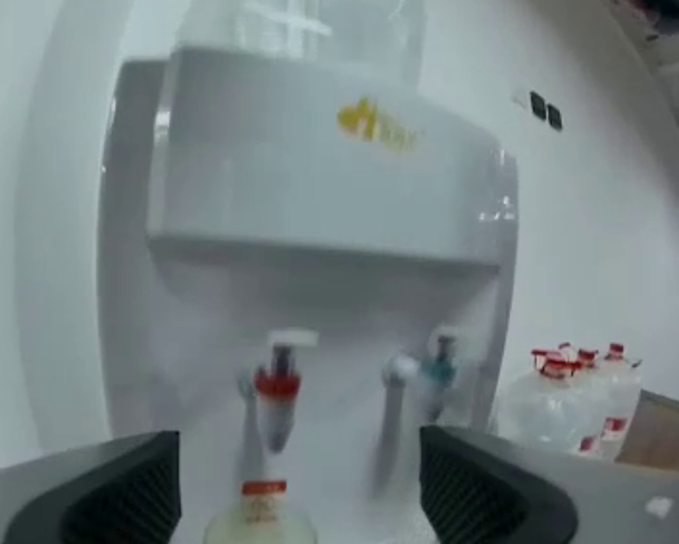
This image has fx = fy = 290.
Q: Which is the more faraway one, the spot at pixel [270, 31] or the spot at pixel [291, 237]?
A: spot at pixel [270, 31]
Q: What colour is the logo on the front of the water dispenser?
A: The logo is yellow.
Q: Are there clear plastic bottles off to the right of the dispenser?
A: Yes, a group of clear plastic bottles is standing there.
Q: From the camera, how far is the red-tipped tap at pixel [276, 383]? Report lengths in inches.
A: 5.6
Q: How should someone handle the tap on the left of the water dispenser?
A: Work it gently and keep clear of the stream, since the water may be hot.
